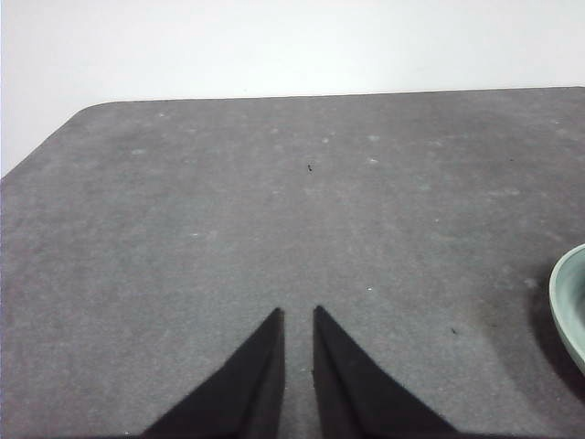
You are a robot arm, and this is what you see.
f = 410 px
What's the distance to point (405, 244) from the camera position?
[a] 16.4cm
[b] 34.8cm
b
What's the distance to point (346, 204) from the camera position?
[a] 40.6cm
[b] 19.1cm
a
What's the distance to point (85, 198) from the camera position?
[a] 22.4cm
[b] 42.1cm
[c] 11.9cm
b
What's the distance to point (227, 37) from the camera position?
[a] 46.0cm
[b] 65.0cm
b
What's the distance to point (408, 108) from the camera position?
[a] 112.9cm
[b] 64.6cm
b
What's the distance to point (413, 115) from the camera position?
[a] 96.5cm
[b] 61.7cm
b
Tell me how far into the scene point (340, 400) sits, measured from the camera.
[a] 8.0cm
[b] 16.4cm
a
